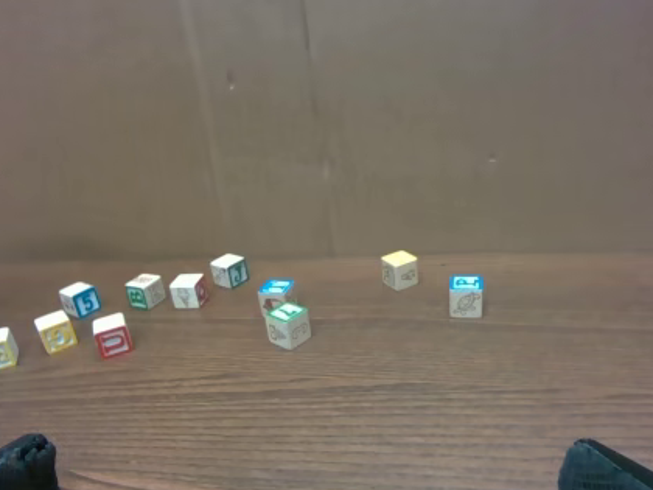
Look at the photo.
The distance from the fingertips to the green-faced cube at (x=288, y=321) is 365 mm.
Counting only the direction the gripper points, the white cube at (x=398, y=263) is ahead of the jaw tips by 419 mm.
The lateral correction needed for the white cube at (x=398, y=263) is to the right.
